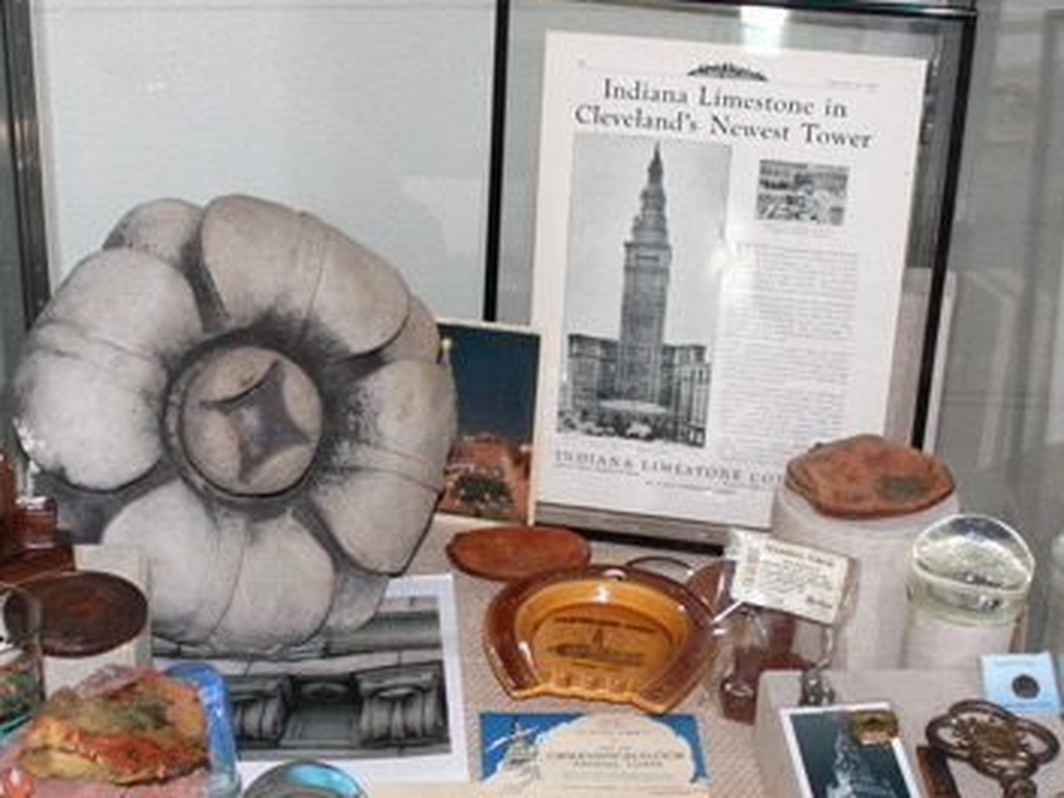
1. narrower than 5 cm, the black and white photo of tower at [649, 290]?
nope
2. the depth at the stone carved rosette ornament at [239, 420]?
138.6 cm from the camera.
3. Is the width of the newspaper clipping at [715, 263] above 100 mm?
yep
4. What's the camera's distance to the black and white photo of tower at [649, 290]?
151.0 cm from the camera.
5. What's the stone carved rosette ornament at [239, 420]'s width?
I'd say 28.6 cm.
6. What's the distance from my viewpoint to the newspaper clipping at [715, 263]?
That's 150.1 cm.
